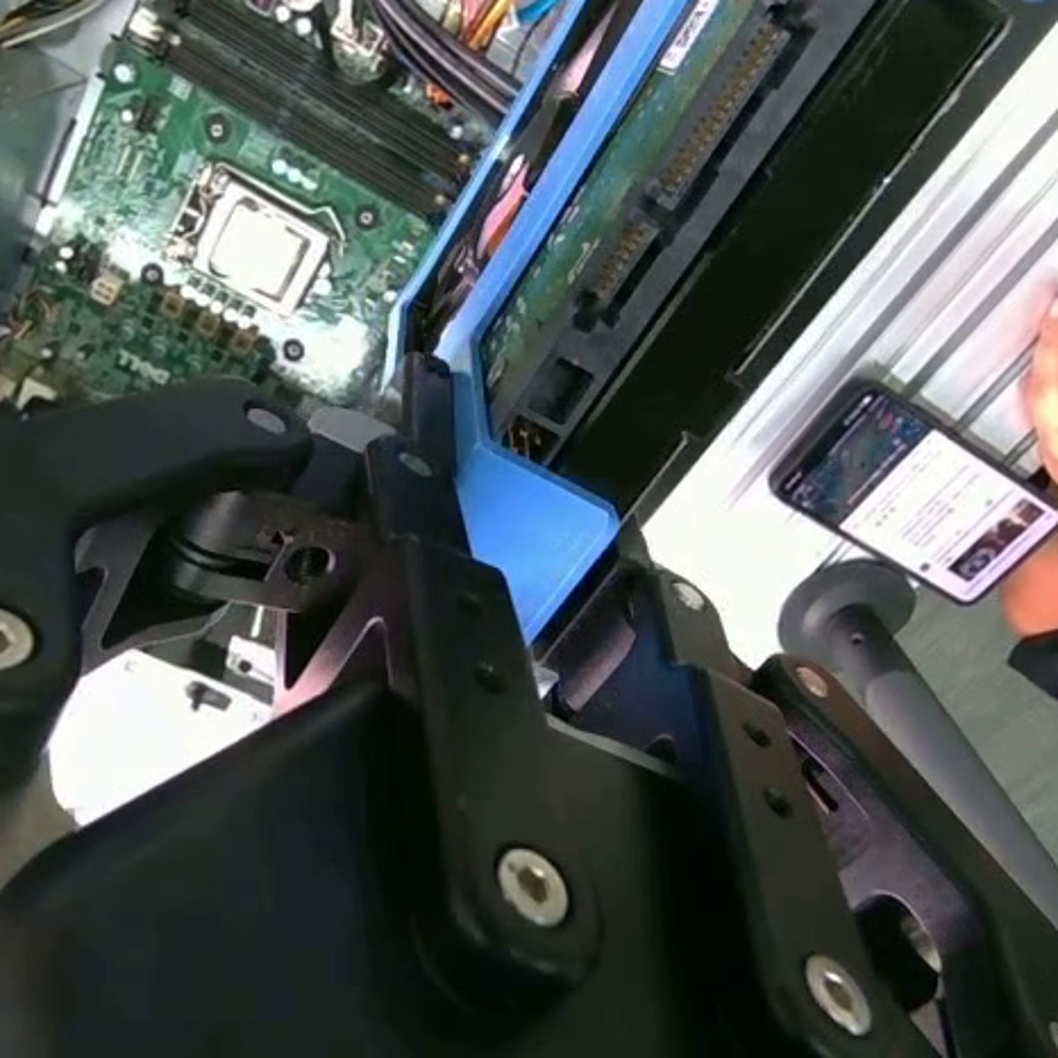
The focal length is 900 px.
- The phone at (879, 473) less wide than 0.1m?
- yes
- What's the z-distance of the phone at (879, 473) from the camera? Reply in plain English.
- The depth is 0.483m.
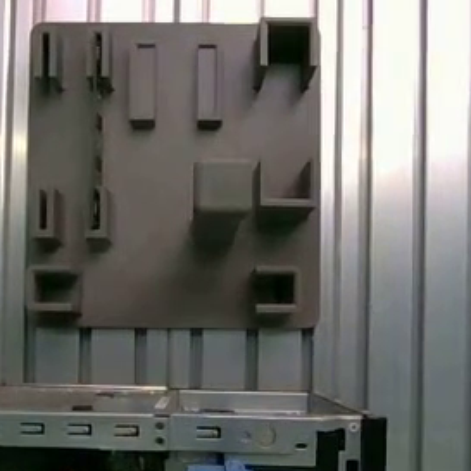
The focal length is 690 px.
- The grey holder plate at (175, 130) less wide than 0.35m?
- yes
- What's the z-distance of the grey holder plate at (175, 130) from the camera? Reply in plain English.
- The depth is 0.477m.
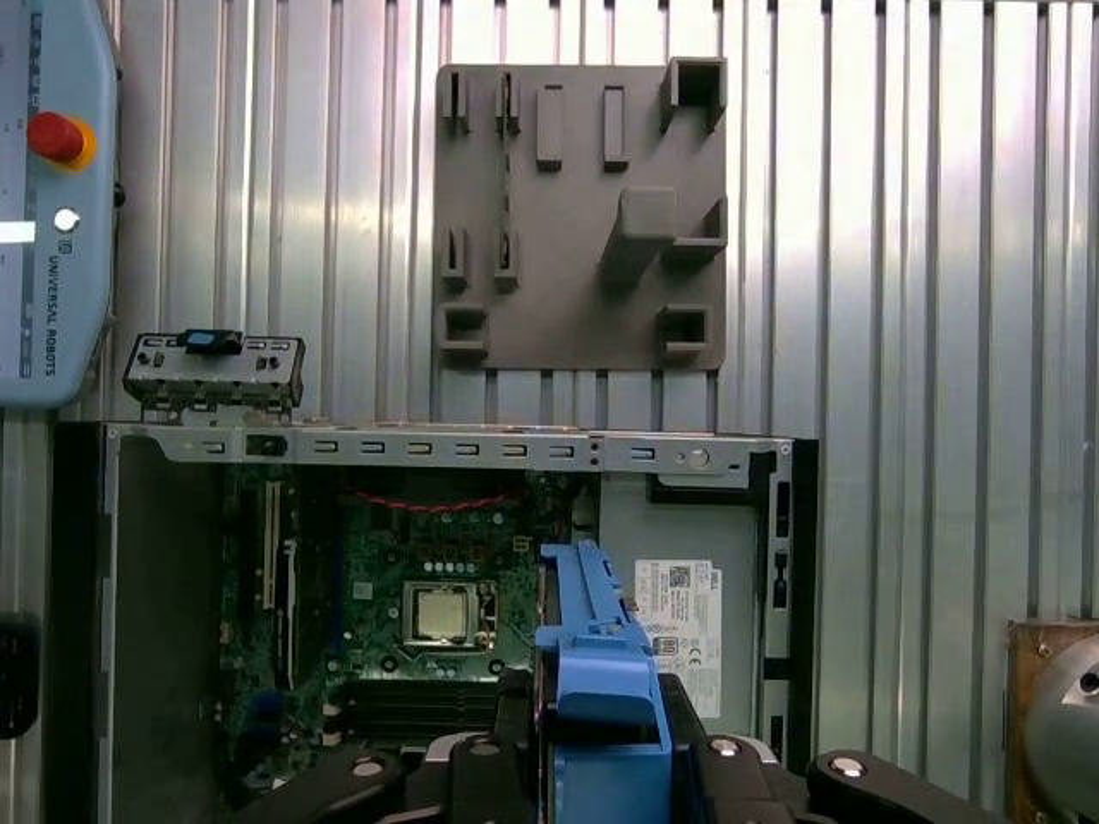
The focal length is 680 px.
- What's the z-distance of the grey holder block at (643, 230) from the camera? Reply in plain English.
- The depth is 0.344m.
